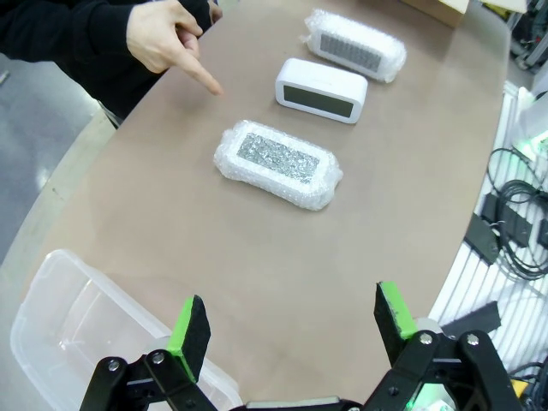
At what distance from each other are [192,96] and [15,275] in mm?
1717

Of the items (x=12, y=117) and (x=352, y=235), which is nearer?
(x=352, y=235)

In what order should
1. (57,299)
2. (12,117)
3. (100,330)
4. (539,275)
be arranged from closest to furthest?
(57,299)
(100,330)
(539,275)
(12,117)

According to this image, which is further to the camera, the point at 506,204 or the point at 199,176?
the point at 506,204

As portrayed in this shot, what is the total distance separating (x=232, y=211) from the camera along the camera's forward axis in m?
0.45

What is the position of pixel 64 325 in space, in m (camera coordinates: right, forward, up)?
(-0.345, 0.403, -0.191)

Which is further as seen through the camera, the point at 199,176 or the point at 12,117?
the point at 12,117

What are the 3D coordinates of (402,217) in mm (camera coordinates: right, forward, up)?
(192, 435, -11)

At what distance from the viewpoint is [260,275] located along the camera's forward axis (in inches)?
16.75

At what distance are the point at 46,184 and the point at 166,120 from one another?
1.51 m

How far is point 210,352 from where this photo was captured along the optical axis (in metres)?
0.40

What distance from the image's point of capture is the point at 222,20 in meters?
0.56

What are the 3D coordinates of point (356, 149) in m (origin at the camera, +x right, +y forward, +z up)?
(0.129, 0.468, 0.094)

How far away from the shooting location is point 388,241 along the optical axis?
1.403 ft

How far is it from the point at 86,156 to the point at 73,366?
1.45 metres

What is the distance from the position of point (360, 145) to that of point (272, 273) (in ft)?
0.78

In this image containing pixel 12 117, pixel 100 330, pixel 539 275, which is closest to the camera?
pixel 100 330

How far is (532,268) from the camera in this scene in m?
0.52

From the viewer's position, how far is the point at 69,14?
0.36 metres

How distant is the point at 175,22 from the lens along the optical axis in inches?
13.88

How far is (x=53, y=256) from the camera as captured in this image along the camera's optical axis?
0.34 metres

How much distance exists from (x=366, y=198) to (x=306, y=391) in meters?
0.29

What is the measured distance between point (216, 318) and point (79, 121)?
1679mm
